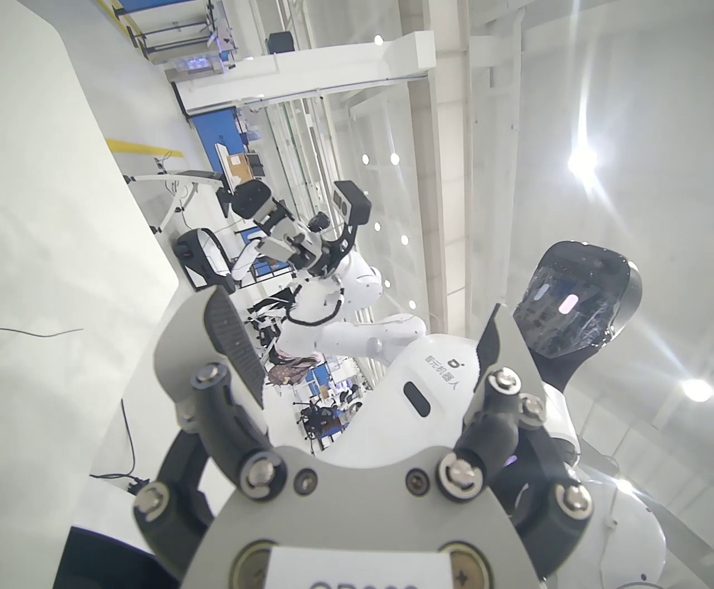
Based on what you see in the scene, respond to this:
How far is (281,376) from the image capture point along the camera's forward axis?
10.263 feet

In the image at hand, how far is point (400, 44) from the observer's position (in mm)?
3847

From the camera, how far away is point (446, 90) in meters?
3.894

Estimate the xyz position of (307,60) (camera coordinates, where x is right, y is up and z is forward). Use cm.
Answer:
(-95.2, 391.4, 427.7)

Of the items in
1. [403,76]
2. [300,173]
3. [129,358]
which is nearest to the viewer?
[129,358]

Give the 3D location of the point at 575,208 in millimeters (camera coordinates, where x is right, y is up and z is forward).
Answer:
(2765, 1125, 3363)

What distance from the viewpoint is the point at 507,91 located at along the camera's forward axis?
352.3 centimetres

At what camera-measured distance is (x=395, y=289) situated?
704.8cm

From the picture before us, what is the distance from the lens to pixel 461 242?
17.007 feet

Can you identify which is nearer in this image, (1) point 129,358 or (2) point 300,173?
(1) point 129,358

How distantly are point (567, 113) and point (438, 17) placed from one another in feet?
7.095

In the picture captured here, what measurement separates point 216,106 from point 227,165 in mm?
3539

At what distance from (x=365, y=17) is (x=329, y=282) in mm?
6087

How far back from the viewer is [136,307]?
0.477 meters

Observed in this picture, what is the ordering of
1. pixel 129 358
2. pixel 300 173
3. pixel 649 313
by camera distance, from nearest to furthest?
pixel 129 358 < pixel 649 313 < pixel 300 173

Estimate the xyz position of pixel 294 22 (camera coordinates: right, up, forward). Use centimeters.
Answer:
(-125.3, 492.4, 450.8)

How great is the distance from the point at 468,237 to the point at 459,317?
6.141ft

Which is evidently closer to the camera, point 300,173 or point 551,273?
point 551,273

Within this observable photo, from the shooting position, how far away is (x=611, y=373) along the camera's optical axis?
3.465 metres

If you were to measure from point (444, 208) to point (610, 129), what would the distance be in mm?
2442

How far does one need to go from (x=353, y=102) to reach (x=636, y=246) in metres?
5.740

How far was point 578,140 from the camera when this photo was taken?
3.023 meters

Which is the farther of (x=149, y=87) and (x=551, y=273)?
(x=149, y=87)
